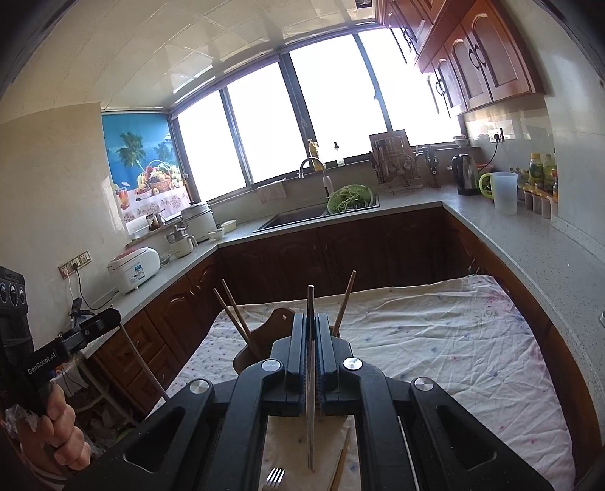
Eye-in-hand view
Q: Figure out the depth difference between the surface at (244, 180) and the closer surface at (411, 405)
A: It's 1994 mm deeper.
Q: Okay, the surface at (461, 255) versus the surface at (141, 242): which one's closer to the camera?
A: The nearer one is the surface at (461, 255).
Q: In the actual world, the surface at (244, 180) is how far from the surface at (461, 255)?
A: That's roughly 1885 mm.
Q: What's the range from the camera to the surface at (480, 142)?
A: The camera is 1206 mm from the surface at (480, 142).
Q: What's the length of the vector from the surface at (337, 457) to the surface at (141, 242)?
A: 1817 mm
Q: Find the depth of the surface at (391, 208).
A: Approximately 1143 mm.
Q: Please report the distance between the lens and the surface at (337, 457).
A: Maybe 240 mm.
